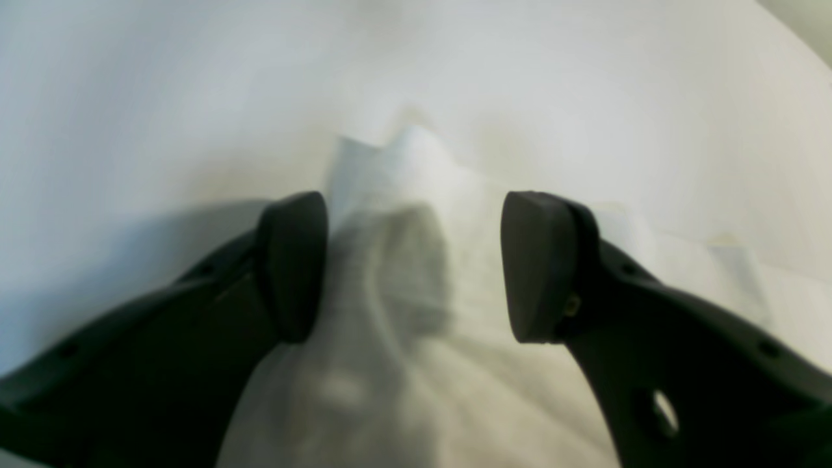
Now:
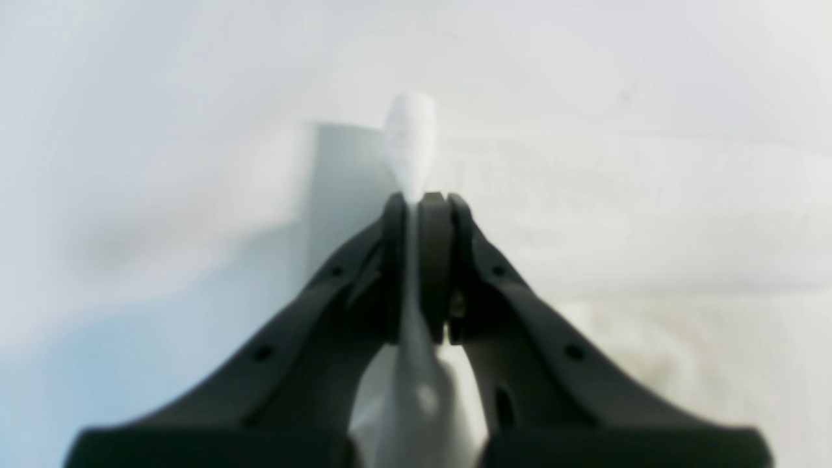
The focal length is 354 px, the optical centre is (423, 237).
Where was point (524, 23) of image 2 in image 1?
[488, 166]
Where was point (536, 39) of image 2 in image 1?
[498, 182]
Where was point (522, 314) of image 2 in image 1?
on the gripper
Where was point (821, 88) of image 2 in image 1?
[739, 248]
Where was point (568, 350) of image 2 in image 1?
on the gripper
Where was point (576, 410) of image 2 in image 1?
on the gripper
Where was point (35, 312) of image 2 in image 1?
out of view
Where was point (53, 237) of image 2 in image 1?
out of view
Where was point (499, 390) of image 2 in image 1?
on the gripper
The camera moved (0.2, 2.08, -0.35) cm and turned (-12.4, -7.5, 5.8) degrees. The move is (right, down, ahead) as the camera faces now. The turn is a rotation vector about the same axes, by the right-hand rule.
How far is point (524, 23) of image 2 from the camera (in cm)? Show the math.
Same point in image 1: (488, 166)
Lens distortion: small
Without the rotation = (488, 166) rotated by (12.4, 7.5, -5.8) degrees = (532, 68)
Disparity in y = 68 - 23 = 45 px
Pixels from centre = 68 - 237 = -169 px
Depth = (focal length * move down - pixels from centre * move ahead) / disparity = (354 * 2.08 - (-169) * (-0.35)) / 45 = (736.32 - 59.15) / 45 = 677.17 / 45 = 15.0 cm
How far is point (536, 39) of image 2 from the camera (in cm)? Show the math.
Same point in image 1: (498, 182)
Lens distortion: small
Without the rotation = (498, 182) rotated by (12.4, 7.5, -5.8) degrees = (544, 85)
Disparity in y = 85 - 39 = 46 px
Pixels from centre = 85 - 237 = -152 px
Depth = (focal length * move down - pixels from centre * move ahead) / disparity = (354 * 2.08 - (-152) * (-0.35)) / 46 = (736.32 - 53.2) / 46 = 683.12 / 46 = 14.9 cm
